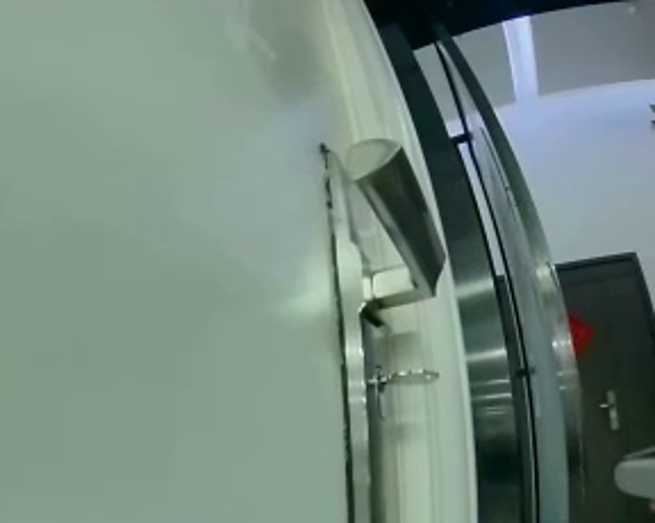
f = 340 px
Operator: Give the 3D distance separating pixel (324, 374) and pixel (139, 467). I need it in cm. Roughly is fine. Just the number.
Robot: 12
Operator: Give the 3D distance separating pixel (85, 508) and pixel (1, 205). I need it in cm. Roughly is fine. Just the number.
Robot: 8
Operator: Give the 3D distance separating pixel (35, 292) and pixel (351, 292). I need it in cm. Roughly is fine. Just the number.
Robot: 19
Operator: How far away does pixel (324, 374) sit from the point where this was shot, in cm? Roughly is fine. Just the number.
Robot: 19
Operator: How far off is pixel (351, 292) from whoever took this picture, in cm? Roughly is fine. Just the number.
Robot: 24
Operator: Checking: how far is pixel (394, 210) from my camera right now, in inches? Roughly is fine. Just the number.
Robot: 7
